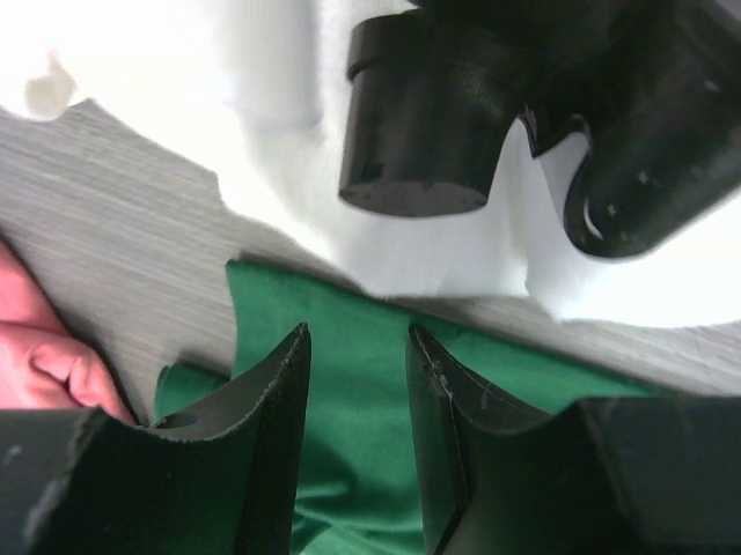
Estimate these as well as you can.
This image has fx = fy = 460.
the green cloth at x=359, y=494 fingertip range: 8 cm
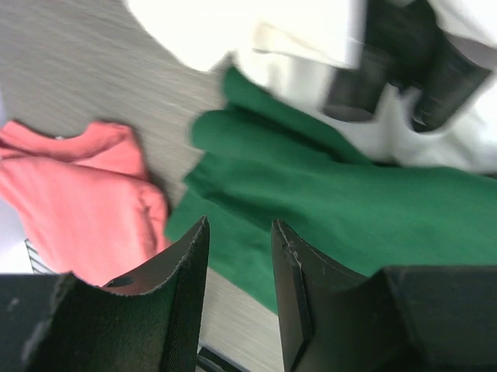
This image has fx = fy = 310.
the green cloth at x=275, y=163 fingertip range: 5 cm
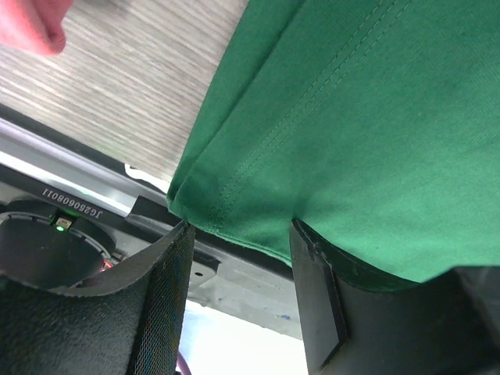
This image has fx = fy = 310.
the green t-shirt at x=348, y=120 fingertip range: 7 cm
